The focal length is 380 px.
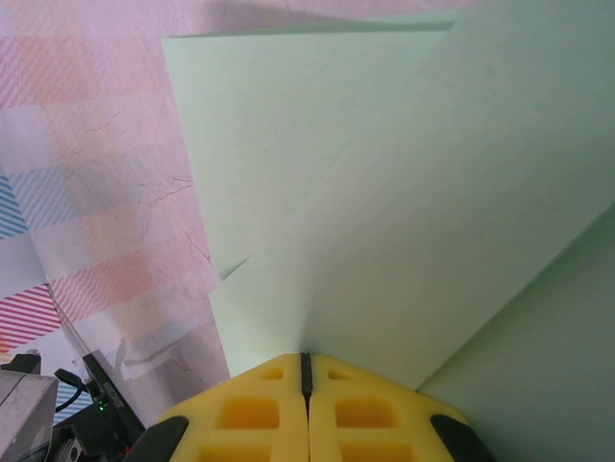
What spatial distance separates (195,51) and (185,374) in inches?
5.89

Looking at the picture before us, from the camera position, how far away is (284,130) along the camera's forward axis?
7.2 centimetres

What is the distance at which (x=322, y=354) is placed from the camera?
8.7 centimetres

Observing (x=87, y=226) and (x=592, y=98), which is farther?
(x=87, y=226)

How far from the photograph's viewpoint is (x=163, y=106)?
4.22 inches

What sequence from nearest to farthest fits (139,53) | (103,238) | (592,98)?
(592,98) < (139,53) < (103,238)

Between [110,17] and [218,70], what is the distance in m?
0.06

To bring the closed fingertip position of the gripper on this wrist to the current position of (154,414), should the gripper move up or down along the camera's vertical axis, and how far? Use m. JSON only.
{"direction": "down", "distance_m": 0.102}

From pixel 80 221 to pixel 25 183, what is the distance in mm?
195

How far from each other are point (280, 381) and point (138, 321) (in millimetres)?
168

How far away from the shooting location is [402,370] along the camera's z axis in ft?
0.23

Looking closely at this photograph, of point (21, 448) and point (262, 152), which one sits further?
point (21, 448)

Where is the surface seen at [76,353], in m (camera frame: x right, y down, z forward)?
(-0.341, 0.182, 0.563)

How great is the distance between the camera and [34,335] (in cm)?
59.5

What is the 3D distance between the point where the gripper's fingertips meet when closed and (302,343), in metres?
0.008

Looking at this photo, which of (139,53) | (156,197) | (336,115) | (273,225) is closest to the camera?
(336,115)

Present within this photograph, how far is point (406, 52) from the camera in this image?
50mm

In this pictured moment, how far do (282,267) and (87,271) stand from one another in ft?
0.83

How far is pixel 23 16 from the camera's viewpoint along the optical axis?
0.594 ft

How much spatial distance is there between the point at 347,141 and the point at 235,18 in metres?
0.04

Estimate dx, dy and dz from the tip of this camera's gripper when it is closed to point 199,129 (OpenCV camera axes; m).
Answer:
(-0.027, -0.061, 0.001)

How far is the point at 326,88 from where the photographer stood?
0.202ft

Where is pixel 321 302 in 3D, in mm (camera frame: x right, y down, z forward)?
(4, 15, 80)

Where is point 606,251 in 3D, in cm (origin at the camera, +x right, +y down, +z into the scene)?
(3.3, 0.2, 4.1)

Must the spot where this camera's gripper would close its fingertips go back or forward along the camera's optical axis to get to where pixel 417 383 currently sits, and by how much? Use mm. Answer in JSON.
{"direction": "back", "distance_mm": 24}

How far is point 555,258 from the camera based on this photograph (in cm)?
4.4

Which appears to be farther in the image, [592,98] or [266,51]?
[266,51]
